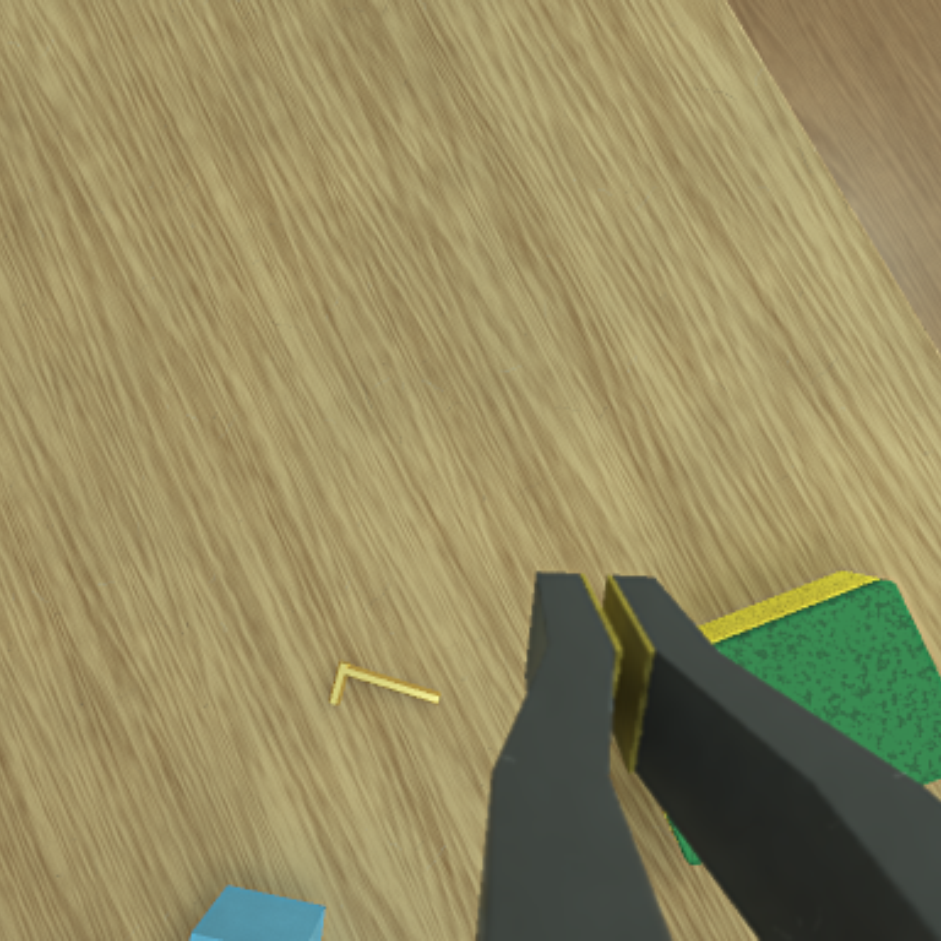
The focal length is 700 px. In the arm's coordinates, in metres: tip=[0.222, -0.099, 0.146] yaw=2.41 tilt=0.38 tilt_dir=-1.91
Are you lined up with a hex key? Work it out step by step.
Hex key: pixel (378, 680)
Where the gripper would land: (550, 560)
Offset right in the picture ≈ -0.069 m
Offset up in the picture ≈ -0.054 m
Picture right, in the arm's axes = (cos(yaw), sin(yaw)) = (cos(2.41), sin(2.41)) = (-0.744, 0.668)
Picture up, in the arm's axes = (-sin(yaw), cos(yaw)) = (-0.668, -0.744)
Move = offset right × picture right + offset up × picture up = -0.069 × (-0.744, 0.668) + (-0.054) × (-0.668, -0.744) = (0.087, -0.006) m
New position = tip + move = (0.222, -0.099) + (0.087, -0.006) = (0.309, -0.105) m
Distance to move = √(0.087² + (-0.006)²) = 0.087 m
Lined up (within 0.02 m)? 0.087 ≥ 0.02, so no
